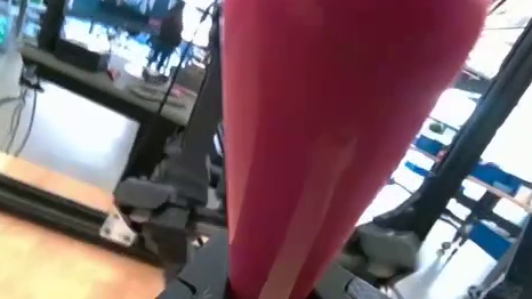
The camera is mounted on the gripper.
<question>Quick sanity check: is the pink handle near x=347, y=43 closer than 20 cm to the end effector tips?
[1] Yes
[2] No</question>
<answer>1</answer>
